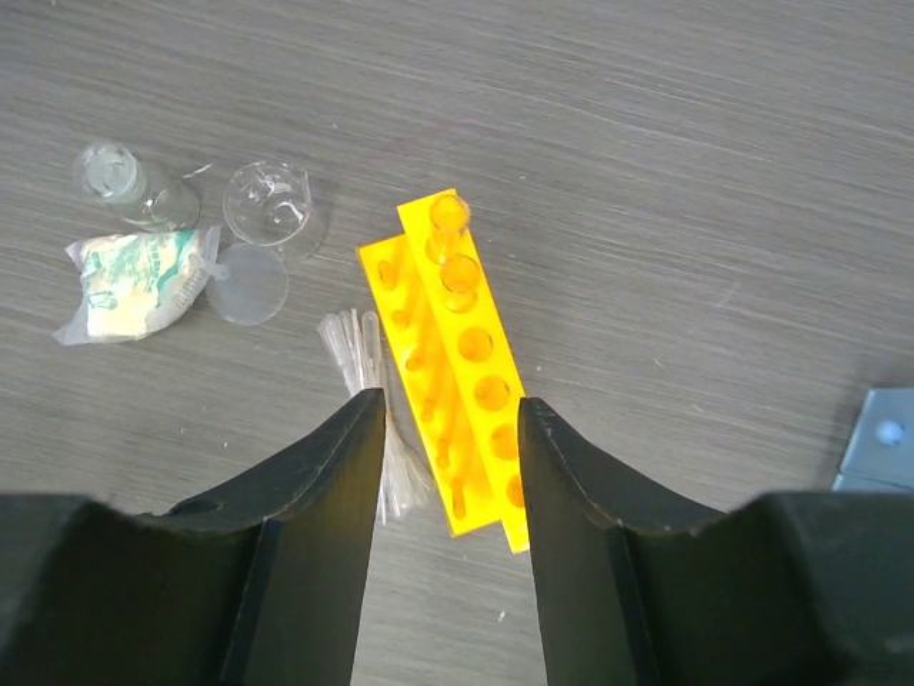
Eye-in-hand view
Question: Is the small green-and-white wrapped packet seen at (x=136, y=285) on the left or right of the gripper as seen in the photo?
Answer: left

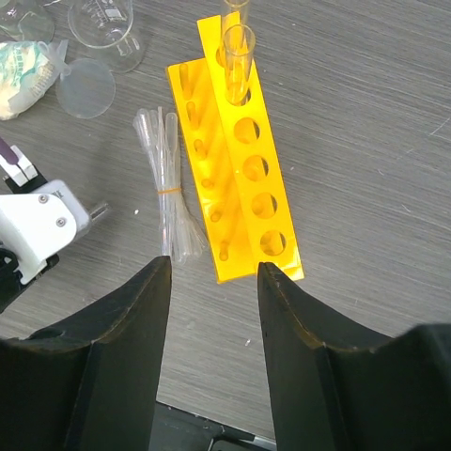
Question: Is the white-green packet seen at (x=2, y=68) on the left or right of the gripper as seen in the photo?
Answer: left

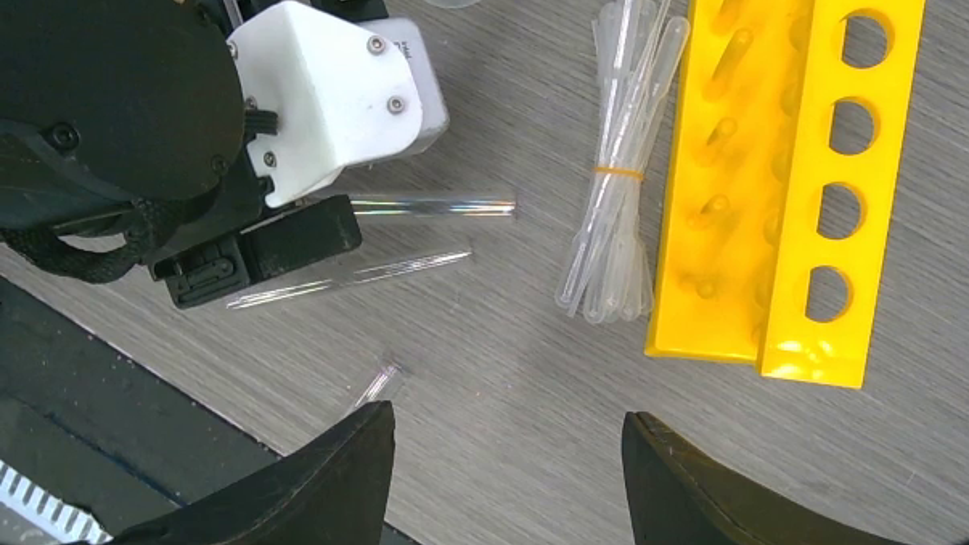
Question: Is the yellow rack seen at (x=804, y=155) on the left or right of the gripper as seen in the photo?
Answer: right

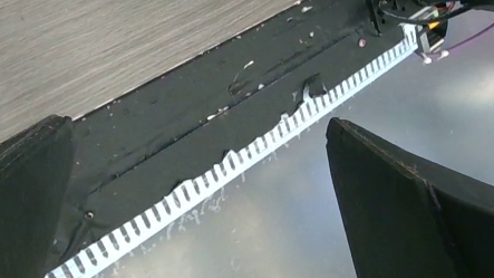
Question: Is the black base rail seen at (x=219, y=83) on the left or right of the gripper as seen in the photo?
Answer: right

